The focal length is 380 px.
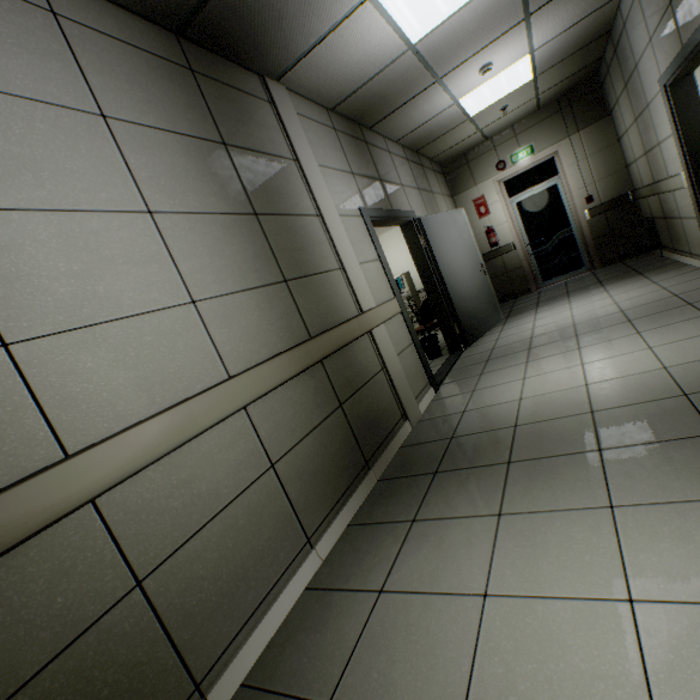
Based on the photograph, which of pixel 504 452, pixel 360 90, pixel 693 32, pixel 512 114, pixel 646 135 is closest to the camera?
pixel 504 452

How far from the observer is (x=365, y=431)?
297cm

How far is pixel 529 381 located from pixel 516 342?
1587 millimetres

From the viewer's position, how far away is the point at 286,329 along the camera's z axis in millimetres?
2569

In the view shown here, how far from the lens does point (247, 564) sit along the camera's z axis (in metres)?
1.82

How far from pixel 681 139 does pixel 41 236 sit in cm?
562

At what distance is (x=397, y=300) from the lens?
4191 millimetres

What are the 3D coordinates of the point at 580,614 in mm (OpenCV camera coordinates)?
(796, 912, 1272)

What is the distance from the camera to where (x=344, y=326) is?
307 centimetres

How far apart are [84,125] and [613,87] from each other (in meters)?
7.56

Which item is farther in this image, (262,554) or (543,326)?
(543,326)

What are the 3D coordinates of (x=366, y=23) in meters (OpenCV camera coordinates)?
(0.14, -2.61, 3.15)

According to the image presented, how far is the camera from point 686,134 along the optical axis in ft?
13.1

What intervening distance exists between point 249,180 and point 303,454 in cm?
191

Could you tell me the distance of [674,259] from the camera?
226 inches

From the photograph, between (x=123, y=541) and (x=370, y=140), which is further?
(x=370, y=140)

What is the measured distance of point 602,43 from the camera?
18.2ft

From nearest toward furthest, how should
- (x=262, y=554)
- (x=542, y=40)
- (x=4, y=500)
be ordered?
1. (x=4, y=500)
2. (x=262, y=554)
3. (x=542, y=40)

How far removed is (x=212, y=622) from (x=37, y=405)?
1118mm

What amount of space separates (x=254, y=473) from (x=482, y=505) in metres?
1.25

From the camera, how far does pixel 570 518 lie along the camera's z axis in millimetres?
1704

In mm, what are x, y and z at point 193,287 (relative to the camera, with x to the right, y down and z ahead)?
(-826, -326, 2055)

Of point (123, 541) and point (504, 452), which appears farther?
point (504, 452)
